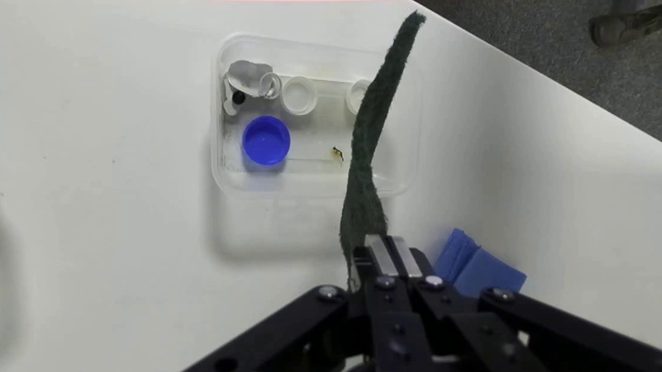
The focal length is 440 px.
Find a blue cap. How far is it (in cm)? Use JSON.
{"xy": [265, 134], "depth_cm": 35.1}
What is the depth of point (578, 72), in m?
1.700
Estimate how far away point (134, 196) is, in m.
0.327
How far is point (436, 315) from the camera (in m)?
0.114
